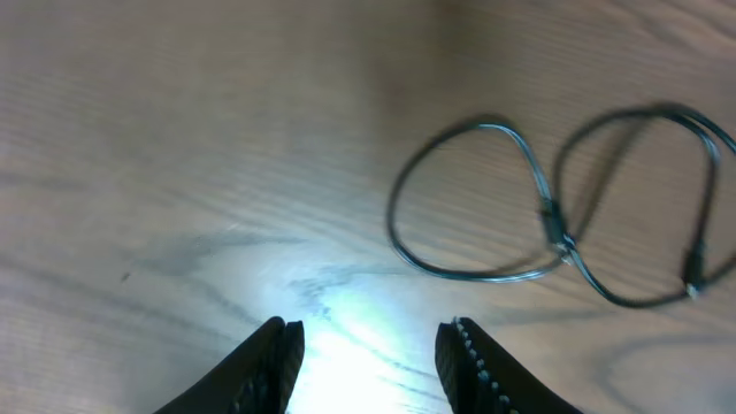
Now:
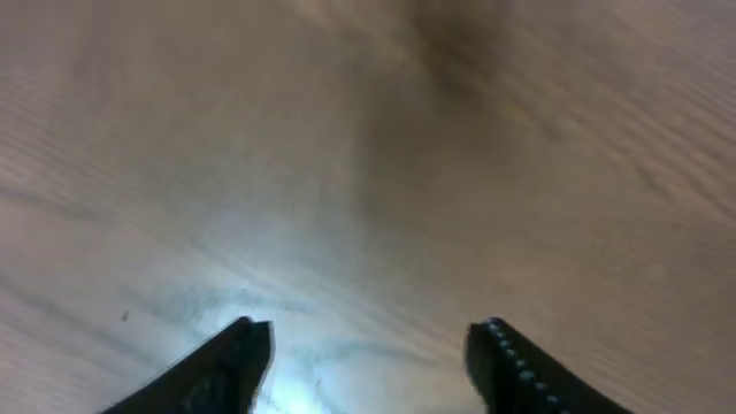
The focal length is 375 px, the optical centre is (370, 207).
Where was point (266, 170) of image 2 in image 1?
[229, 106]
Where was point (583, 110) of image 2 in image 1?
out of view
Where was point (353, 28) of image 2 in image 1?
out of view
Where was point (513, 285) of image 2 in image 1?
[511, 180]
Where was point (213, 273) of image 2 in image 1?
[200, 220]
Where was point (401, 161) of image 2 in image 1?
[367, 69]
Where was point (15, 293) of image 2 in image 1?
[21, 271]
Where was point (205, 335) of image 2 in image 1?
[206, 282]
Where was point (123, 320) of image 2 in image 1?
[124, 279]
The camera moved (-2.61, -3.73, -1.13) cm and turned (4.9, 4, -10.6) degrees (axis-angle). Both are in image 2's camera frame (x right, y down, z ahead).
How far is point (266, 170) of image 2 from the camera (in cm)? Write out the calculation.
In image 1: (229, 106)
Lens distortion: small
Without the rotation = (229, 106) rotated by (-4.9, -4, 10.6) degrees = (220, 111)
Parallax in y = 111 - 170 = -59 px
Pixels from centre = 111 - 207 = -96 px
Depth = (focal length * move down - pixels from centre * move ahead) / parallax = (375 * (-3.73) - (-96) * (-1.13)) / (-59) = (-1398.75 - 108.48) / (-59) = -1507.23 / (-59) = 25.5 cm
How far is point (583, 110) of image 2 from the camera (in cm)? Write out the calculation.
In image 1: out of view, so can't triangulate
Depth: about 27.3 cm
